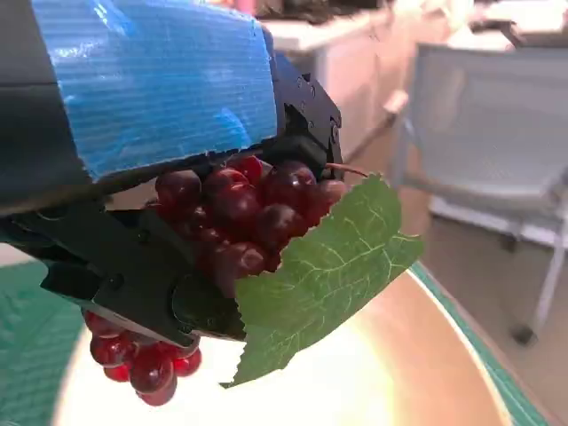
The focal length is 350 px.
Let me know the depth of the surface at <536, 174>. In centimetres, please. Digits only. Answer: 89.9
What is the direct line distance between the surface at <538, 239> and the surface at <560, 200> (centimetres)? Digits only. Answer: 67.0
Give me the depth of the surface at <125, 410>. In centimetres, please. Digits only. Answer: 21.4
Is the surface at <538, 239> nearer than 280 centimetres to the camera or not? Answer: yep
